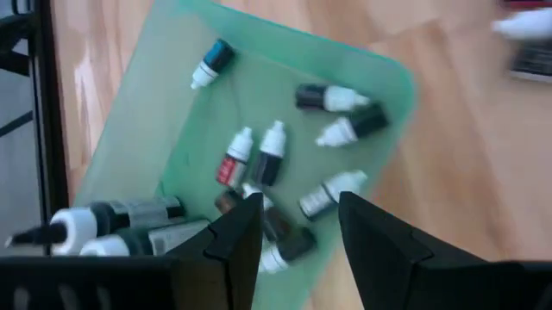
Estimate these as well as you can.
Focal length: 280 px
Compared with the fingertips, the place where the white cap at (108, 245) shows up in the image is lower.
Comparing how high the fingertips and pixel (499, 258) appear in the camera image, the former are higher.
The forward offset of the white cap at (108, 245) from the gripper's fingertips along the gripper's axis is 3.7 centimetres.
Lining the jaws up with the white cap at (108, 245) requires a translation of 10.9 centimetres to the left and 4.8 centimetres down.
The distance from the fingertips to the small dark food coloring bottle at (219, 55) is 16.9 centimetres.
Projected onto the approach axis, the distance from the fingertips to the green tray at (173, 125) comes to 15.6 centimetres.
